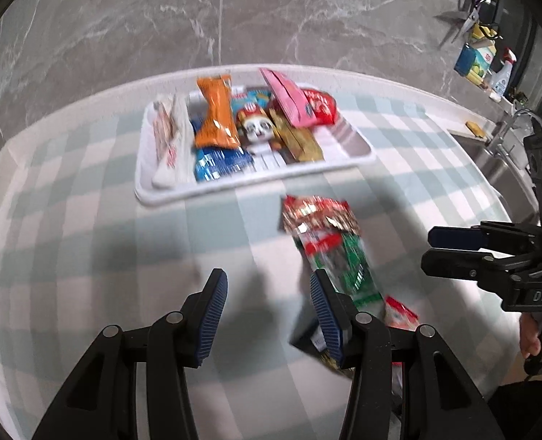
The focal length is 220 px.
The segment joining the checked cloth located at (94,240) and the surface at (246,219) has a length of 162 mm.
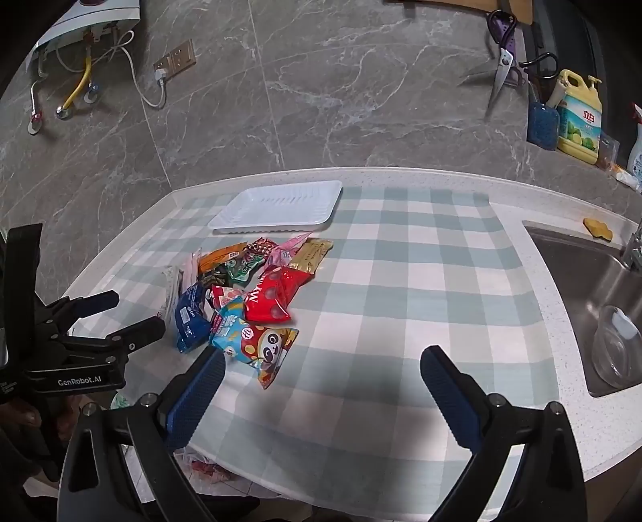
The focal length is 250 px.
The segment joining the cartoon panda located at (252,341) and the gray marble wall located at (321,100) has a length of 500 mm.
